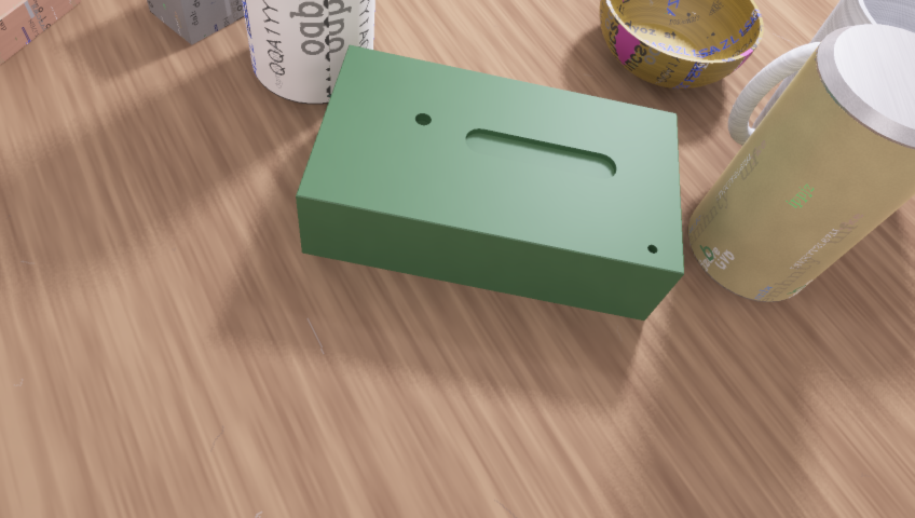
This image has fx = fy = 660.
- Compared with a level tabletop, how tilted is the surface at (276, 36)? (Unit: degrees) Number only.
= 90
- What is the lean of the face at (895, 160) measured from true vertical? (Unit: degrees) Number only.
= 0
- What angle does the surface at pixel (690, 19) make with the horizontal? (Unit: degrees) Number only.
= 47
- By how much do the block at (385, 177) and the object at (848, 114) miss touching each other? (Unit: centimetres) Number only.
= 2.2
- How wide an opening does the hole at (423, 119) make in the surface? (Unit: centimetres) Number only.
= 0.8
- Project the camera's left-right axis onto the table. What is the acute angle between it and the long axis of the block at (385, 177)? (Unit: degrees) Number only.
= 8
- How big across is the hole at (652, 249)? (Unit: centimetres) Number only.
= 0.4
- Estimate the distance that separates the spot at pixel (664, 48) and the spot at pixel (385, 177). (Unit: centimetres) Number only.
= 23.7
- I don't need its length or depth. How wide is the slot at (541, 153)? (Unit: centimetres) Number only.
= 1.5
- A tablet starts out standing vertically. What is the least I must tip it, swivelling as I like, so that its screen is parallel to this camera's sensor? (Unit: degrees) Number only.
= 57
